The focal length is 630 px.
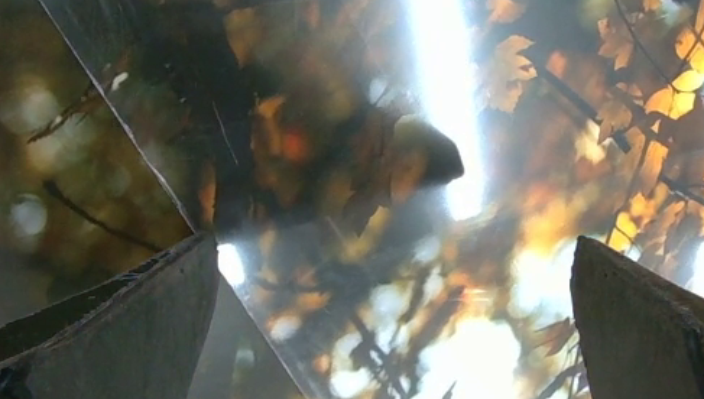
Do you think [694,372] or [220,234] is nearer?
[694,372]

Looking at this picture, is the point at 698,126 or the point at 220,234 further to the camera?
the point at 698,126

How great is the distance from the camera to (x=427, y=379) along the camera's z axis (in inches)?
7.64

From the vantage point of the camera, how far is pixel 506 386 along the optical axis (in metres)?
0.205

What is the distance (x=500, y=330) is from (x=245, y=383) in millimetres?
79

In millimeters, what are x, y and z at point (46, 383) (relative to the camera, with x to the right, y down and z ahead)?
(-38, 23, 80)

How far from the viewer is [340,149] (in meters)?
0.157

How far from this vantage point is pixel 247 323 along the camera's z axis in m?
0.169

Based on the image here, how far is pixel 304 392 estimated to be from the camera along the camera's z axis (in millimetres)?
183

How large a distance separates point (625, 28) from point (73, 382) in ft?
0.510

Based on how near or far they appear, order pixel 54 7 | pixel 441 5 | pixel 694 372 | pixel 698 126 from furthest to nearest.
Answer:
pixel 698 126
pixel 441 5
pixel 54 7
pixel 694 372

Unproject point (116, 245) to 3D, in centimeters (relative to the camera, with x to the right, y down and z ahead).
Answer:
(-5.5, 1.0, 15.0)

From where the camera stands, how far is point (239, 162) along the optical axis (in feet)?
0.495

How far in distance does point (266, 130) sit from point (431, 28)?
4.7cm

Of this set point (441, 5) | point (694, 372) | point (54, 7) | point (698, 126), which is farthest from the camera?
point (698, 126)

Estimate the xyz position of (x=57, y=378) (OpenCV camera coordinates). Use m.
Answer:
(-0.038, 0.023, 0.083)

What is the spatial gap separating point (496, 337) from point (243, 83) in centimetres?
11.2

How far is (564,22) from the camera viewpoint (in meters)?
0.160

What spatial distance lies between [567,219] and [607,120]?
3.2cm

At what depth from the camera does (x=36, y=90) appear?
0.132 metres

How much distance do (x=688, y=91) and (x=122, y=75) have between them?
0.516ft

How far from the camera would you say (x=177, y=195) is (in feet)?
0.491

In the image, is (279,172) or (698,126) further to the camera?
(698,126)
